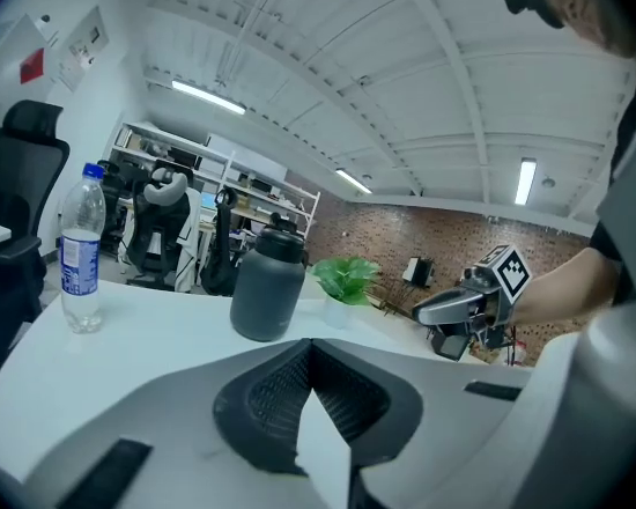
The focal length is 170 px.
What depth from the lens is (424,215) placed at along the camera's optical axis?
358.5 centimetres

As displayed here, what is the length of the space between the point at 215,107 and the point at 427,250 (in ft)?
16.348

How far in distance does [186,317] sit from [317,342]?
12.98 inches

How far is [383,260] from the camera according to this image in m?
4.050

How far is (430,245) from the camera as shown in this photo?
11.105ft

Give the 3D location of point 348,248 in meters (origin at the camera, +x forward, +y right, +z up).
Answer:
(4.791, 0.851, 0.175)

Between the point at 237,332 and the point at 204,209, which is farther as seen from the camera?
the point at 204,209

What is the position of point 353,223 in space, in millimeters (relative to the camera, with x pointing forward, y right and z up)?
(4861, 1007, 869)

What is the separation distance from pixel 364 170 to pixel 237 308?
423.5cm

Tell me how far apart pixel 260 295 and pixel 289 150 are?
13.506 ft

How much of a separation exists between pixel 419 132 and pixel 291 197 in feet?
9.462

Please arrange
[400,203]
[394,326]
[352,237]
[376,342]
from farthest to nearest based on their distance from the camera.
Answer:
[352,237] → [400,203] → [394,326] → [376,342]

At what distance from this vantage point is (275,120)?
274.9cm

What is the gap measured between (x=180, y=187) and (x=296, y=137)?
3073mm

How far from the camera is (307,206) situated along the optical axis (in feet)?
14.262

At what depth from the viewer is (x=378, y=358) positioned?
0.245 feet

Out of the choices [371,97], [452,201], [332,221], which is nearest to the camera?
[371,97]

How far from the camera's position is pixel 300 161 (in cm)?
385.5

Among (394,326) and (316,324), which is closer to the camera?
(316,324)

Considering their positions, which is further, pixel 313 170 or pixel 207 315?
pixel 313 170

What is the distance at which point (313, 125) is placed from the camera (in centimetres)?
267.4

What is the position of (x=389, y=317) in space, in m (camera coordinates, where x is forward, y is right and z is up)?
(3.184, 1.385, -1.226)

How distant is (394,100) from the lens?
1.648 metres
